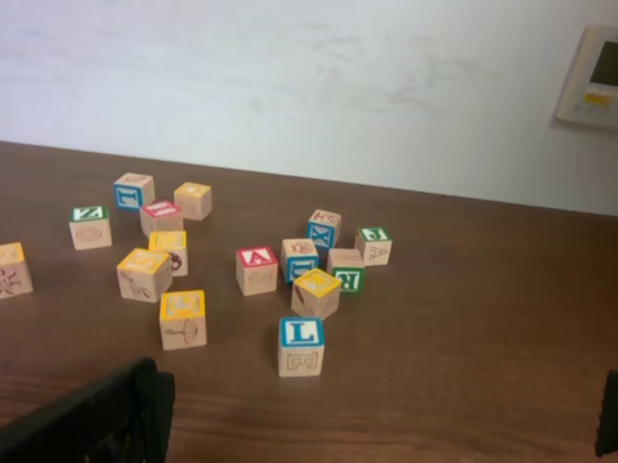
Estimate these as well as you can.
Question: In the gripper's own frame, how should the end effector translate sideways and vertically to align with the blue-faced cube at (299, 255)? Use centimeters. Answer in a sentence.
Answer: Go 6.3 cm left and 11.1 cm down.

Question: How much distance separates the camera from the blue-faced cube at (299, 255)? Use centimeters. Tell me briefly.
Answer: 38.7 cm.

